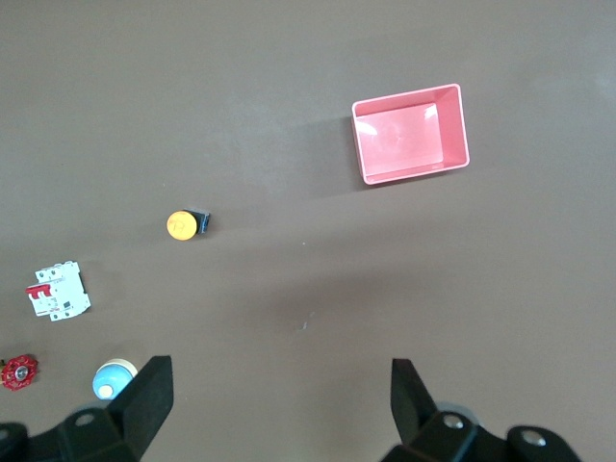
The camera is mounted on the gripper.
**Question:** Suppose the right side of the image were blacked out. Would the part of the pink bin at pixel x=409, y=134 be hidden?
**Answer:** Yes.

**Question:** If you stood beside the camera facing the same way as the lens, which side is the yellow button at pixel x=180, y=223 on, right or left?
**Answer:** Left.

